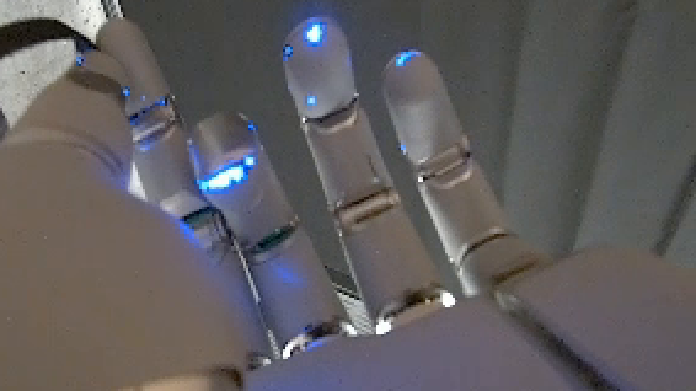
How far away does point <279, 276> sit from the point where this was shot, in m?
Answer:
Point <279, 276> lies at roughly 0.122 m from the camera.
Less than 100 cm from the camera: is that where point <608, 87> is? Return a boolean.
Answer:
true
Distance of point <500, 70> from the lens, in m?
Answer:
Along the camera's viewing axis, point <500, 70> is 0.604 m out.
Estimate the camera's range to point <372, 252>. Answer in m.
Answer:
The z-distance from the camera to point <372, 252> is 0.131 m.
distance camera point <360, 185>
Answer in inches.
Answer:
The estimated depth of point <360, 185> from the camera is 5.5 in.
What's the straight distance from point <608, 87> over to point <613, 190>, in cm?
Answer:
The distance from point <608, 87> to point <613, 190> is 11.0 cm.
